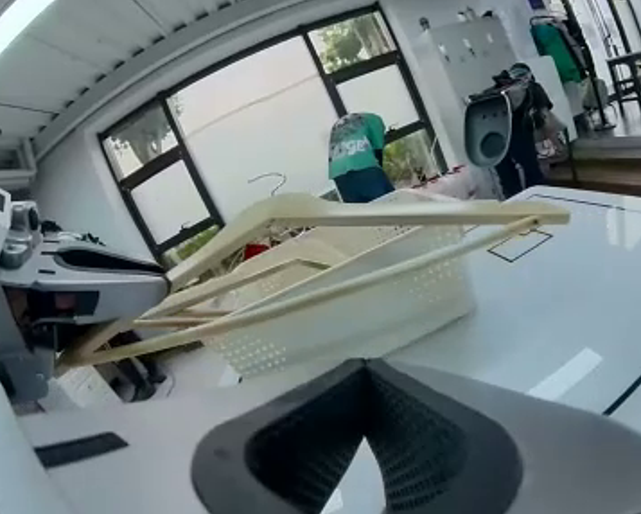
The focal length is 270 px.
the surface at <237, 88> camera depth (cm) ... 264
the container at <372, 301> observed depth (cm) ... 30
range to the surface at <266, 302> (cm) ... 29
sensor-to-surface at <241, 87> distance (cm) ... 263
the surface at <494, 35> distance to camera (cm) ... 177
